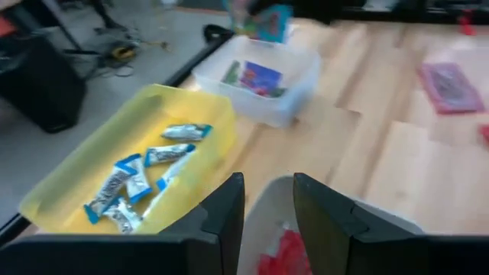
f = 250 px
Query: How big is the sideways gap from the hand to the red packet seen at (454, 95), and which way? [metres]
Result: 0.285 m right
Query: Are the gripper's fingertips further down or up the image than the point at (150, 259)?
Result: up
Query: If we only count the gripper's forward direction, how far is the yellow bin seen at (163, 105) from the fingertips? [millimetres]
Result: 349 mm
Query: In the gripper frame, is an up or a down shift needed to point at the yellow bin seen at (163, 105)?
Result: down
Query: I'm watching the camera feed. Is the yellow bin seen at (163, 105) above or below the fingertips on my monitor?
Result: above
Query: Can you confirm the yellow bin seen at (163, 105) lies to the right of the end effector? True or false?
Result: false
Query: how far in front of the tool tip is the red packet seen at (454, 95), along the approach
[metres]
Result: 0.254 m
